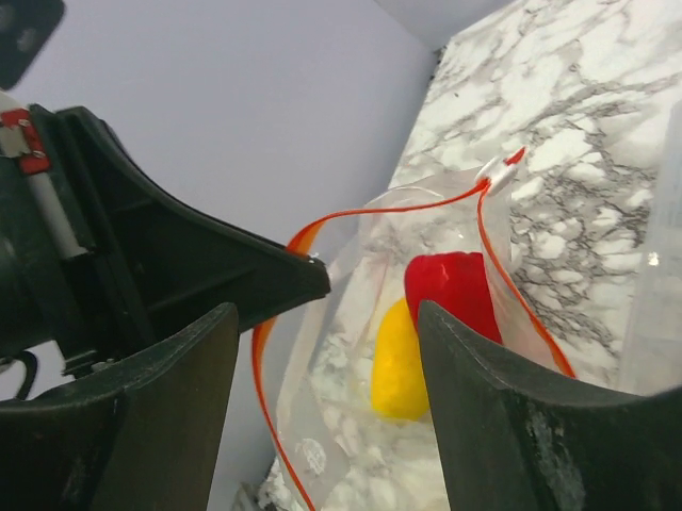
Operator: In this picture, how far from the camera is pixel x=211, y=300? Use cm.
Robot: 17 cm
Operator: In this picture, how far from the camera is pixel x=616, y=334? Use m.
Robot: 0.27 m
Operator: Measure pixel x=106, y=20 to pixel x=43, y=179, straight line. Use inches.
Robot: 19 in
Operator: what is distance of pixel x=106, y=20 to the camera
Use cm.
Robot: 49 cm
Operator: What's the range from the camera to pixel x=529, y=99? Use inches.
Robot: 17 in
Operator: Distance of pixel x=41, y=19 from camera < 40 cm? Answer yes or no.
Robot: yes
